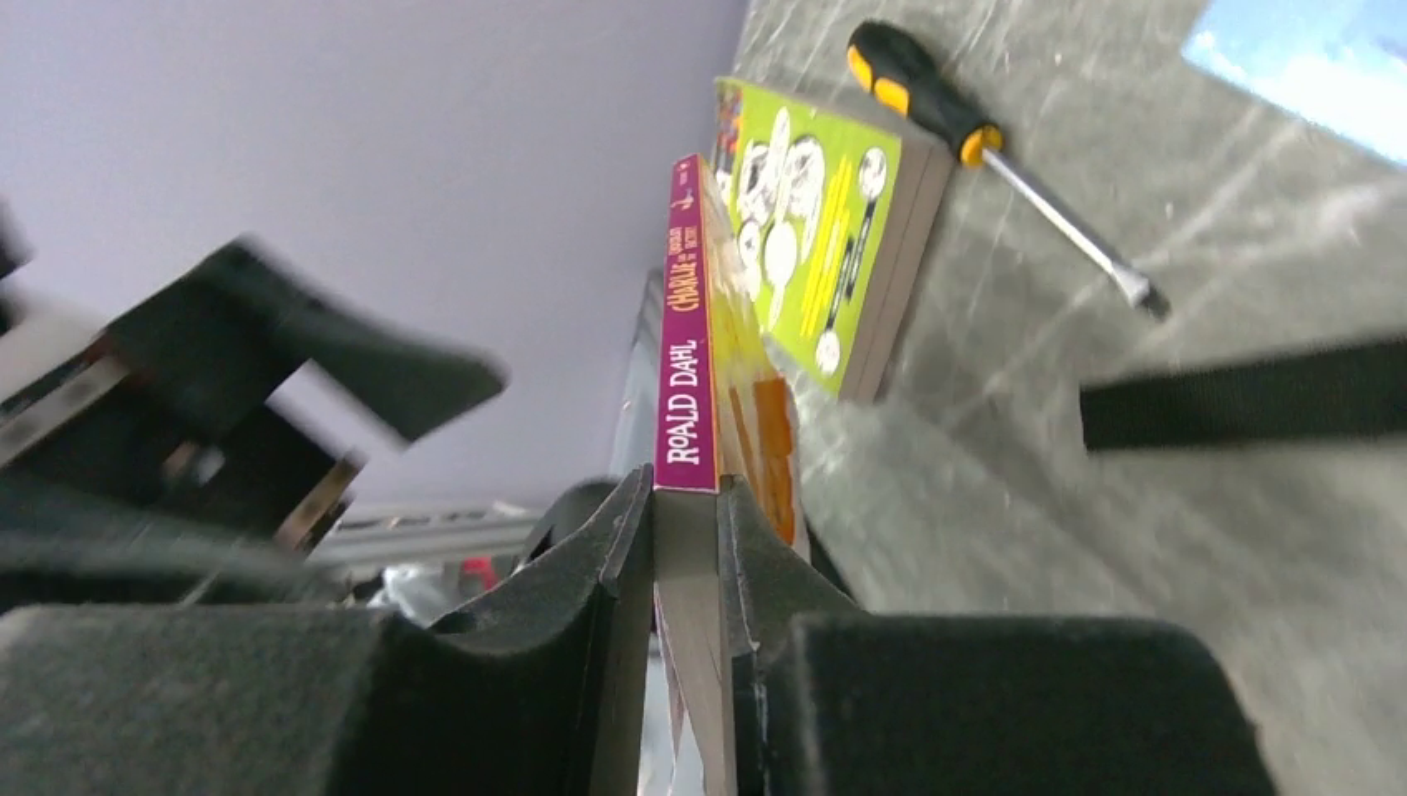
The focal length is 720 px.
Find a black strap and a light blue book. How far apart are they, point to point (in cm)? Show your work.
Black strap: pixel (1316, 393), depth ≈ 19.7 cm
Light blue book: pixel (1311, 53), depth ≈ 19.0 cm
Difference in the image plane ≈ 9.1 cm
Depth difference = 19.7 − 19.0 = 0.7 cm
Distance = √(difference in the image plane² + depth difference²) = √(9.1² + 0.7²) = 9.1 cm
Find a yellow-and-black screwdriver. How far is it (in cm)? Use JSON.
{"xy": [891, 62], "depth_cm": 31.9}
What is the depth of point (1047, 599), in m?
0.283
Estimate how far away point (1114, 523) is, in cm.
25.6
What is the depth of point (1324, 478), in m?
0.198
